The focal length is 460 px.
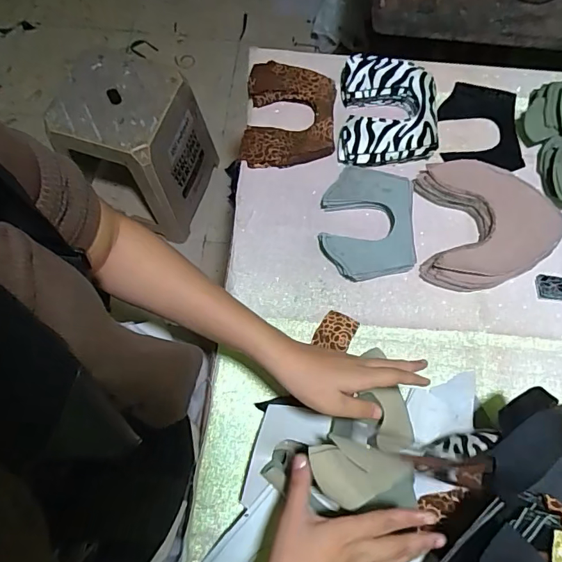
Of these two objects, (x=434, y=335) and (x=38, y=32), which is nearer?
(x=434, y=335)

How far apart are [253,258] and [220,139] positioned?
3.514 feet

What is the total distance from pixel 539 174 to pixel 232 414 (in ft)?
1.744

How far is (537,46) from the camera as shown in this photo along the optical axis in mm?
741

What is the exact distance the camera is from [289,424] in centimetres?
51.7

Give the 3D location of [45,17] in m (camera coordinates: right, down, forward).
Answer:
(-0.851, -0.950, 1.652)

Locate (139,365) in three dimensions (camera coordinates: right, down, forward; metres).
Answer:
(-0.096, 0.058, 0.311)

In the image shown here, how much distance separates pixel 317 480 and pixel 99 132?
96.6 cm

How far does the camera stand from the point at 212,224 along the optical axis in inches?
54.96

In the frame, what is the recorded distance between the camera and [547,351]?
56.9 centimetres

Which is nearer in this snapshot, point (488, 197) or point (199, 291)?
point (199, 291)

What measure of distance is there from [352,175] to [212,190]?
0.855 metres

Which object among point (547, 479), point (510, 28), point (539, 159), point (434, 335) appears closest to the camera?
point (547, 479)

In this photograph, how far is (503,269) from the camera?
57.4cm

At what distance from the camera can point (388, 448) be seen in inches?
19.31

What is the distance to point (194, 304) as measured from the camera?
0.412m

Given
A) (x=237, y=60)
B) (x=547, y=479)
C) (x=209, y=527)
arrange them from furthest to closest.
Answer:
(x=237, y=60), (x=209, y=527), (x=547, y=479)

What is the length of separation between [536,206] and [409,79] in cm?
24.5

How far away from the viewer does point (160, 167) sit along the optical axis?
1.127m

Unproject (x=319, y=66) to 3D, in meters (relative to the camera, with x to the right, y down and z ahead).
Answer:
(0.059, -0.331, 0.706)

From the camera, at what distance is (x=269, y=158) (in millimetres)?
649

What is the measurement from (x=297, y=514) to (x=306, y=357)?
131 millimetres

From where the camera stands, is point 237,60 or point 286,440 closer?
point 286,440
